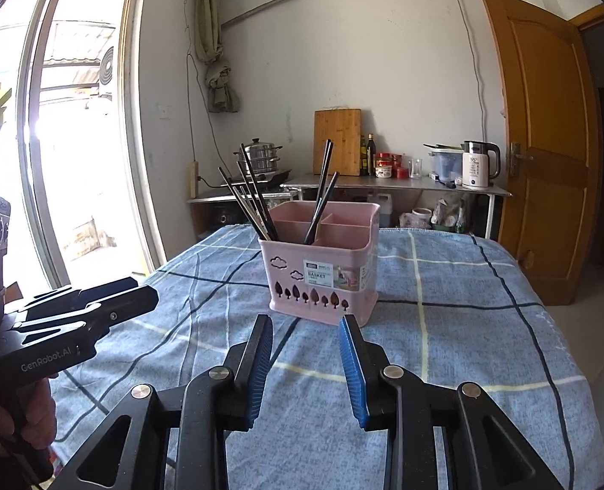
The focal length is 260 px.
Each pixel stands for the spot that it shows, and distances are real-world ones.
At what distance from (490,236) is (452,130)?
0.713 meters

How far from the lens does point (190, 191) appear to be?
1542 mm

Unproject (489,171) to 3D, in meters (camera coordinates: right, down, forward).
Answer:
(0.923, -0.376, 1.015)

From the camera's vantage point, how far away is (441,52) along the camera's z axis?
45.18 inches

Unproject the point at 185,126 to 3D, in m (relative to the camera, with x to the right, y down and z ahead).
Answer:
(-0.733, -0.754, 1.419)

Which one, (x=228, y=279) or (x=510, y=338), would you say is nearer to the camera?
(x=510, y=338)

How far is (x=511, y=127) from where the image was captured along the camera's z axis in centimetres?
92.6

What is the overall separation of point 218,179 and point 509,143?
185.8cm

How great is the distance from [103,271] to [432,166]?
3.229 meters

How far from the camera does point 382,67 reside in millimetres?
1328

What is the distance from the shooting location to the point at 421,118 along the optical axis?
1.375 meters

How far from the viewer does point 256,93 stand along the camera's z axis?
1.636m

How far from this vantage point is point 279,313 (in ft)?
1.197

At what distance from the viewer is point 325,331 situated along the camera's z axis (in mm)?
316

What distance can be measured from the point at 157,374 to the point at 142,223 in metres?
1.335

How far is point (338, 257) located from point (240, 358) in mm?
217

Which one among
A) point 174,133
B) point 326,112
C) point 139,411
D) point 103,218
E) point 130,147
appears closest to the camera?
point 139,411

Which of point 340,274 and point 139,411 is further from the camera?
point 340,274

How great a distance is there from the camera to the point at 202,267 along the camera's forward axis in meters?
0.524

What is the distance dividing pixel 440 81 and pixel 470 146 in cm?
60.3

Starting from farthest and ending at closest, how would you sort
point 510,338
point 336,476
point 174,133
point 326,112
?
1. point 326,112
2. point 174,133
3. point 510,338
4. point 336,476

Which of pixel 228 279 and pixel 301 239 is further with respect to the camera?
pixel 228 279

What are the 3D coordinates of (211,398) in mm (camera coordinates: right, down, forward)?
(-26, 44, 63)
